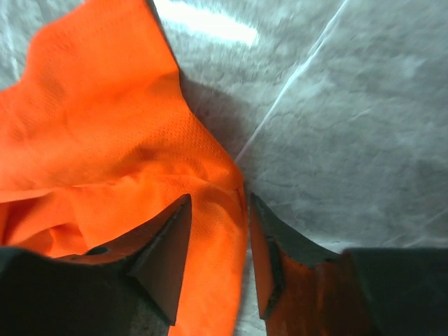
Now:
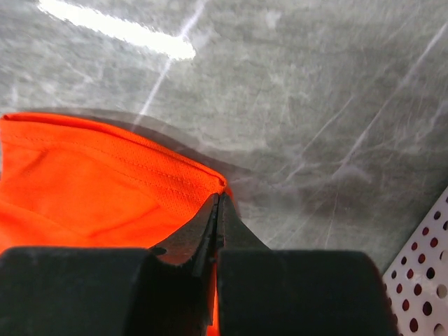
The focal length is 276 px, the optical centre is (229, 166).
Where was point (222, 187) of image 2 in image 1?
hidden
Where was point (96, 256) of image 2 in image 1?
on the gripper
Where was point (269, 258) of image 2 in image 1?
on the gripper
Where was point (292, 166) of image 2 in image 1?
[409, 237]
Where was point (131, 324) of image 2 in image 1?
on the gripper
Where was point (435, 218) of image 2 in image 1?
out of view
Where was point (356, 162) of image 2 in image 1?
out of view
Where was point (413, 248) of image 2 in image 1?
out of view
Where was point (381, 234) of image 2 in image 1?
out of view
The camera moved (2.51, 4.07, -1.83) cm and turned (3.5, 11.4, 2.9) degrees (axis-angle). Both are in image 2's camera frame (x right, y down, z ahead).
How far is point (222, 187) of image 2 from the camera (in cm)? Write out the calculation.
In image 1: hidden, so can't triangulate
Depth ≈ 16.9 cm
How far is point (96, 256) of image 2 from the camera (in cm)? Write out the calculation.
In image 1: it moves with the camera, so can't triangulate
Depth ≈ 3.4 cm
